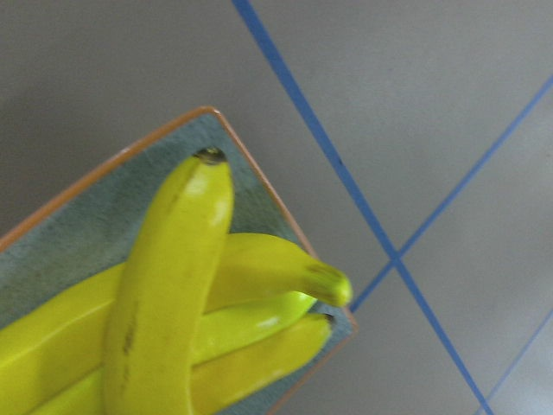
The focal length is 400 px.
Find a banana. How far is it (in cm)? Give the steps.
Pixel: (171, 264)
Endpoints: (123, 273), (208, 290)
Size in pixels = √((208 - 123)² + (290 - 273)²) = 87 px
Physical size ≈ 3.5 cm
Depth = focal length · physical size / size in pixels = 400 · 3.5 / 87 = 16.1 cm
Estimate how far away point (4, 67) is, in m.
0.197
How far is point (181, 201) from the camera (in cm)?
15.8
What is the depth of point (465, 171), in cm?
40.1
